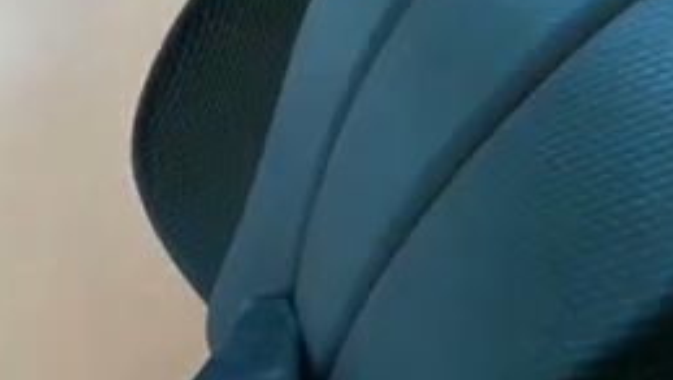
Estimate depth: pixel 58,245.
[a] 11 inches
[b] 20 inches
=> [a] 11 inches
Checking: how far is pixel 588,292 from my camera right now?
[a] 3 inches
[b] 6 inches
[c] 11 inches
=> [a] 3 inches
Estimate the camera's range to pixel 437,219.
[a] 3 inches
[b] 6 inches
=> [a] 3 inches
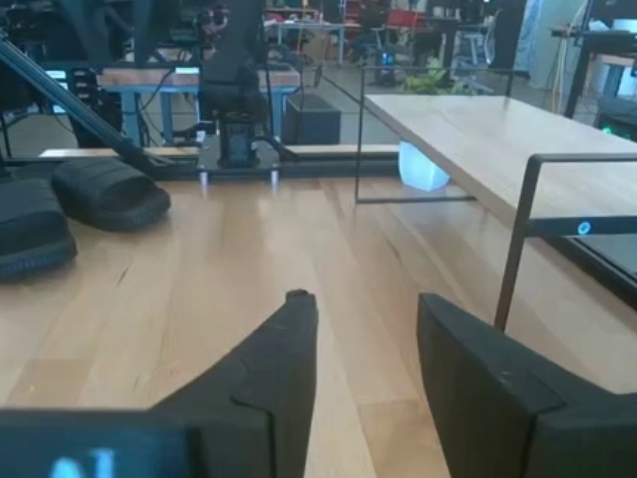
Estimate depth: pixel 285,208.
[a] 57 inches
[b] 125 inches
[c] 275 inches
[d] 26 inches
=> [d] 26 inches
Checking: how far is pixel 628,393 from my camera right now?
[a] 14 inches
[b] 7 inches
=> [a] 14 inches
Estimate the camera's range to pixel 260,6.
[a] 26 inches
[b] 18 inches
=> [a] 26 inches
